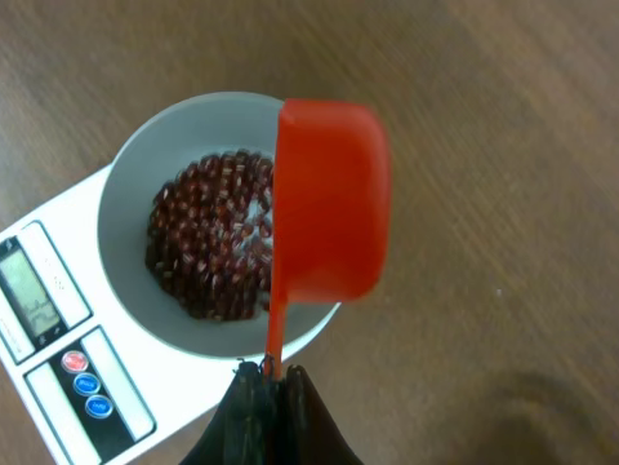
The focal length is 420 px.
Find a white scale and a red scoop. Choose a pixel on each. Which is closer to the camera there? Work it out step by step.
White scale: at (115, 389), depth ≈ 23.6 cm
Red scoop: at (332, 165), depth ≈ 9.9 cm
Comparison: 9.9 < 23.6
Closer to the camera: red scoop
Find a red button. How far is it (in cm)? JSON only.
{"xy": [74, 361], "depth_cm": 23.9}
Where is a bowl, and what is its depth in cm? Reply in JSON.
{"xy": [221, 122], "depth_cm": 20.7}
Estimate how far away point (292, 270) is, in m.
0.098
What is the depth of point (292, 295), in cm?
10.0
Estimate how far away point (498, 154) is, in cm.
28.6
